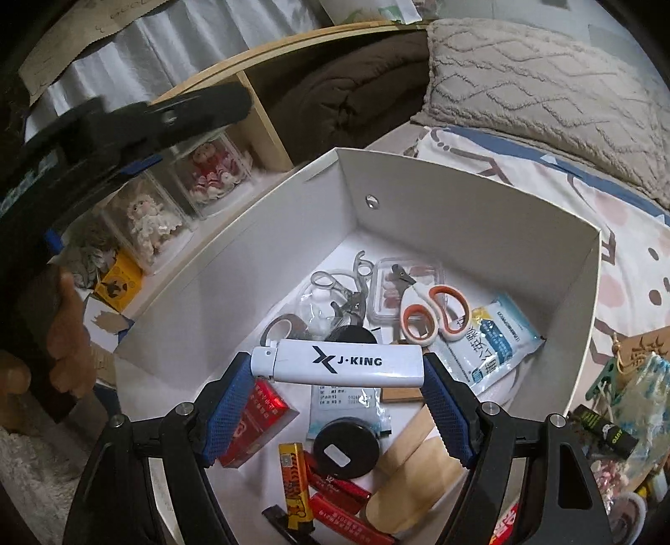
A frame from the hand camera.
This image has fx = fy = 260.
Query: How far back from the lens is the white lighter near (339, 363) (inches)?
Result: 3.8in.
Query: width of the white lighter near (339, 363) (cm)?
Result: 1.8cm.
